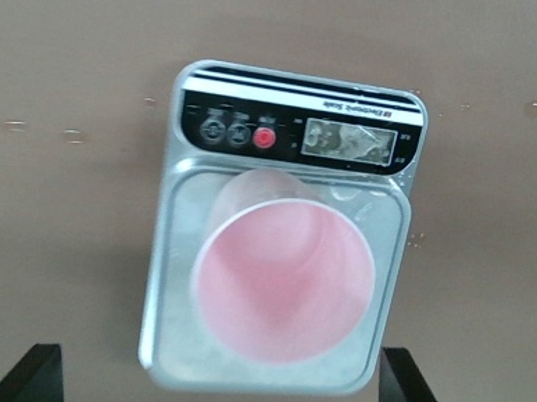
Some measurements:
Prompt: What up/down adjustment of the end effector, in its own frame, centers it on the scale at (330, 149)?
A. up by 53 millimetres
B. down by 53 millimetres
Response: A

Prompt: Left or right: which way must the jaws travel to line up with the scale at (330, 149)?
A. left
B. right
Response: B

Prompt: Relative to my fingertips, how far to the side is the cup at (285, 273)?
A. left by 27 millimetres
B. right by 27 millimetres
Response: B

Prompt: Tell me the along-axis distance from the gripper's tips to the cup at (285, 273).
A. 152 millimetres
B. 99 millimetres
Response: A

Prompt: How far forward is the scale at (330, 149), measured from the fingertips along where the gripper points?
A. 554 millimetres
B. 232 millimetres
C. 359 millimetres
D. 150 millimetres
Response: D

